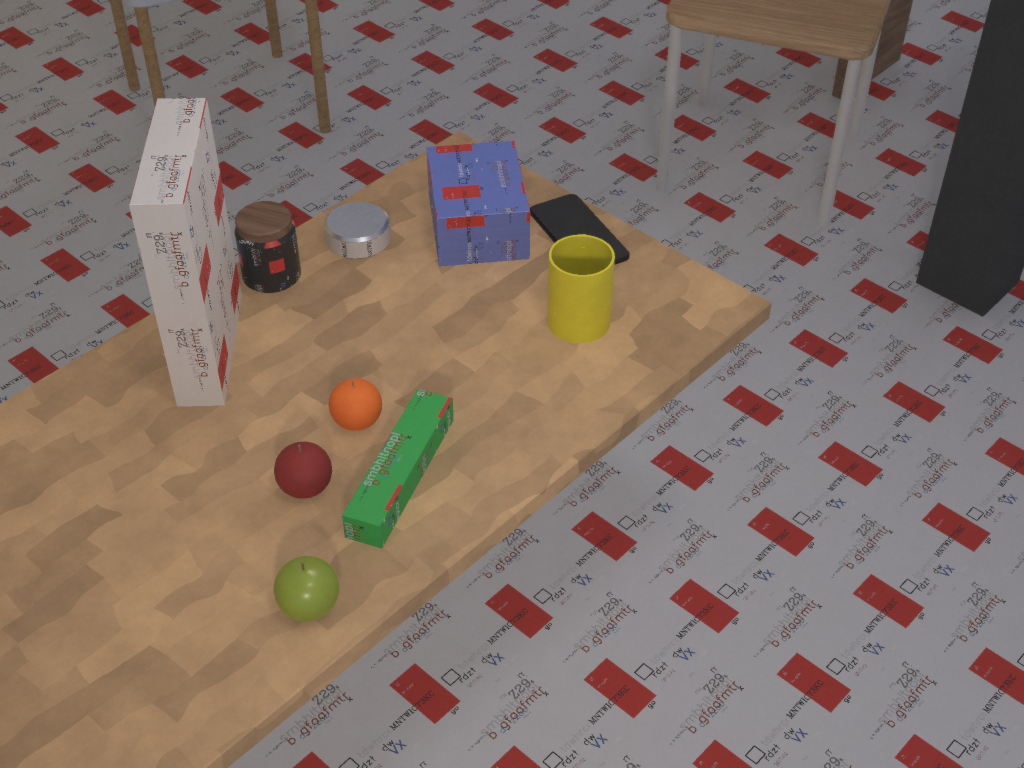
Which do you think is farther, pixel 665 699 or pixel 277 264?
pixel 665 699

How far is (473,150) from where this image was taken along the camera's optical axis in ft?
6.114

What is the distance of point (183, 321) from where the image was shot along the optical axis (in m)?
1.540

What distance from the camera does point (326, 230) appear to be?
1.818 metres

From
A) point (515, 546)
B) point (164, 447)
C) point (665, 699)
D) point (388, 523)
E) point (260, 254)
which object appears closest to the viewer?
point (388, 523)

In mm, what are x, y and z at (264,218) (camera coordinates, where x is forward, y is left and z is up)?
(1729, 306, 205)

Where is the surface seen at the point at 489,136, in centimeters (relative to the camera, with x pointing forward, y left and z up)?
(342.3, 5.5, 60.5)

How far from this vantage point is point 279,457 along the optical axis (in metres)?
1.510

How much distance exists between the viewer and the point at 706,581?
8.058ft

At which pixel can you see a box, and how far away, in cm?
(478, 203), 178.1 cm

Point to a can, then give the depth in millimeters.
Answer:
[357,230], 1812 millimeters

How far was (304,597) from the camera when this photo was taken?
1376 millimetres

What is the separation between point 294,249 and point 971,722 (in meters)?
1.337

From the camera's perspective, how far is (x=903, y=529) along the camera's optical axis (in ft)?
8.334

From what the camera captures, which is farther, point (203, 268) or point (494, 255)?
point (494, 255)

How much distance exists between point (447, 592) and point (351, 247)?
83.7cm

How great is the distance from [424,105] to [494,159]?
173.0 centimetres

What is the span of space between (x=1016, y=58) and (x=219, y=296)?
1.667 metres

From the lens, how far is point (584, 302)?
1.664 m
